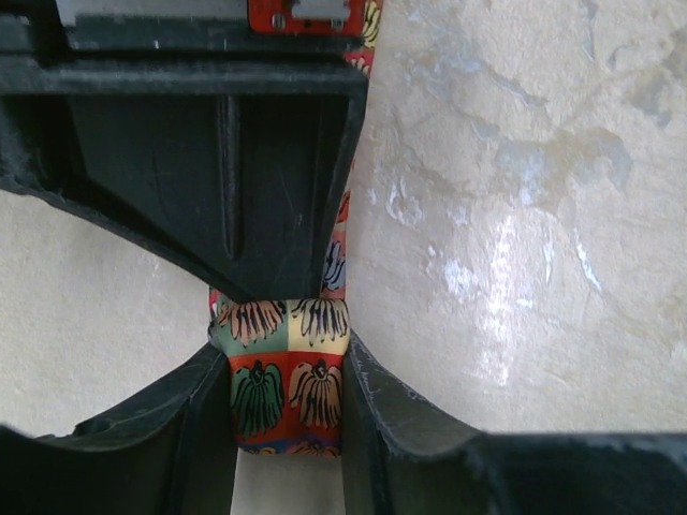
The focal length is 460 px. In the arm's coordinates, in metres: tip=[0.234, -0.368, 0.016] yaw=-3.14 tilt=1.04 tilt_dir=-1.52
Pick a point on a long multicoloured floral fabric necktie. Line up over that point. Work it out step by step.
Long multicoloured floral fabric necktie: at (280, 338)
Where the gripper would land: (290, 335)
Error right in the picture ≈ 0.001 m
Error up in the picture ≈ -0.002 m
Picture right, in the arm's axes = (cos(yaw), sin(yaw)) = (cos(-3.14), sin(-3.14)) = (-1.000, -0.002)
Picture up, in the arm's axes = (-sin(yaw), cos(yaw)) = (0.002, -1.000)
Move = error right × picture right + error up × picture up = 0.001 × (-1.000, -0.002) + (-0.002) × (0.002, -1.000) = (-0.001, 0.002) m
New position = tip + move = (0.234, -0.368) + (-0.001, 0.002) = (0.233, -0.366) m
Distance to move = √((-0.001)² + 0.002²) = 0.002 m
Already lined up (within 0.02 m)? 0.002 < 0.02, so yes
